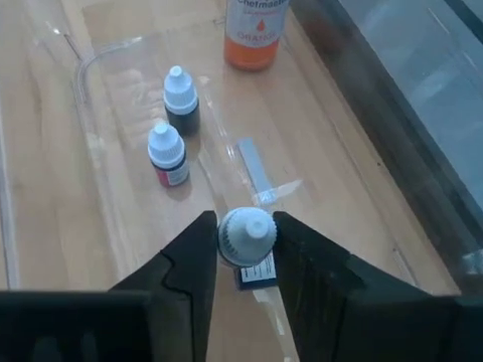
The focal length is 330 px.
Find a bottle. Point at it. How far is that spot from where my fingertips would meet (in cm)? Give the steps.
Where the fingertips would meet: pixel (242, 236), depth: about 10.9 cm
Bottle: pixel (256, 16), depth: about 16.5 cm
Ahead = object depth - fingertip depth = 16.5 - 10.9 = 5.6 cm
Right of the fingertips: about 1.3 cm
Down from the fingertips: about -10.2 cm
Straight-line distance = sqrt(ahead^2 + right^2 + down^2) = sqrt(5.6^2 + 1.3^2 + (-10.2)^2) = 11.7 cm
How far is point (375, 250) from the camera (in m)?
0.165
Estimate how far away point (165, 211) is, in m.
0.174
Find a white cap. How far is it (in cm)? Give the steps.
Location: (179, 97)
Edges: (181, 66), (181, 115)
Apparent size = 115 - 66 = 49 px
True size: about 2.4 cm
Depth = focal length * true size / apparent size = 330 * 2.4 / 49 = 16.2 cm
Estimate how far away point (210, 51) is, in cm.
21.1
